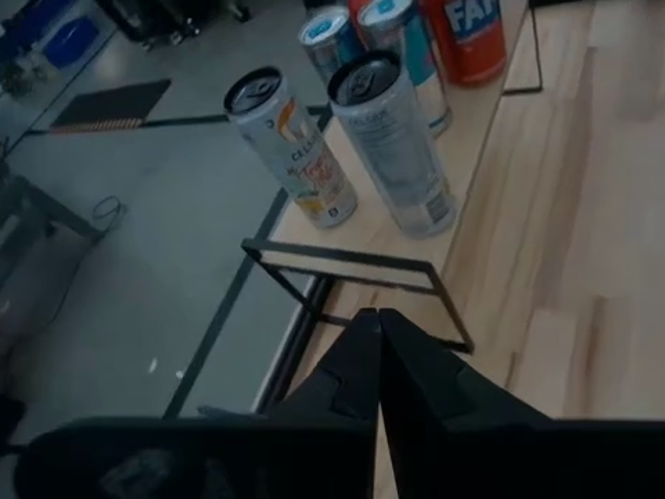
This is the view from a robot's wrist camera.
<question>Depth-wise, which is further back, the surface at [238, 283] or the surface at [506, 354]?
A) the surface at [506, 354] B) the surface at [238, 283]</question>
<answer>B) the surface at [238, 283]</answer>
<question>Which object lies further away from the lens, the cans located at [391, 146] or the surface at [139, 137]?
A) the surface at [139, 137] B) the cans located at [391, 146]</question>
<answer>A) the surface at [139, 137]</answer>
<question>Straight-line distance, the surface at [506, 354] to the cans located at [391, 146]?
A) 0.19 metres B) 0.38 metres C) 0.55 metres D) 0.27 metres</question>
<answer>D) 0.27 metres</answer>
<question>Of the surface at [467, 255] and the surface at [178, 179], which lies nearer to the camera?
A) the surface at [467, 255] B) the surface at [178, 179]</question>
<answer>A) the surface at [467, 255]</answer>
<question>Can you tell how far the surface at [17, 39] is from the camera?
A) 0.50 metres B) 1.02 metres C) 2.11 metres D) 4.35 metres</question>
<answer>D) 4.35 metres</answer>
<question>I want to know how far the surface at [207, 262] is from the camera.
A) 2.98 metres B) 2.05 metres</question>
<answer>B) 2.05 metres</answer>
